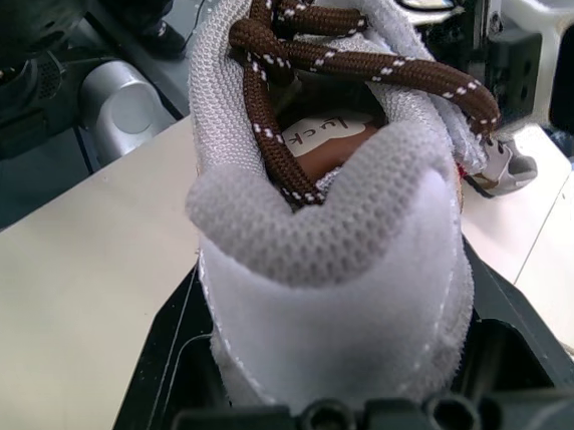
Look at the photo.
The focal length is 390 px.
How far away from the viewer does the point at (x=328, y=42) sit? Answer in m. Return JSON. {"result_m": 0.08}
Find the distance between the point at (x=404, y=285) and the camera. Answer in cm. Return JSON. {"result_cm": 6}
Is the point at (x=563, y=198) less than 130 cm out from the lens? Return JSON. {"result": true}
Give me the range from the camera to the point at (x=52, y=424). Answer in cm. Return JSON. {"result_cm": 25}
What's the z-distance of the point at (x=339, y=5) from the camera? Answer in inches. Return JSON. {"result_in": 3}
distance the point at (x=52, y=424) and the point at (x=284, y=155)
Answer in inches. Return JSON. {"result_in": 11}
